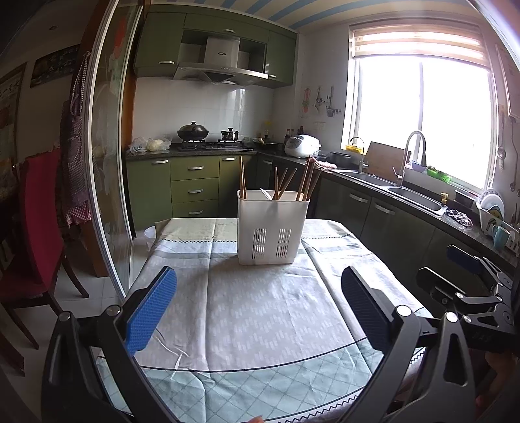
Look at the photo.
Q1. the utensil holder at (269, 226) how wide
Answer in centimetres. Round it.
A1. roughly 14 cm

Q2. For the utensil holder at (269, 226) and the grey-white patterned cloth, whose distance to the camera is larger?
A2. the utensil holder

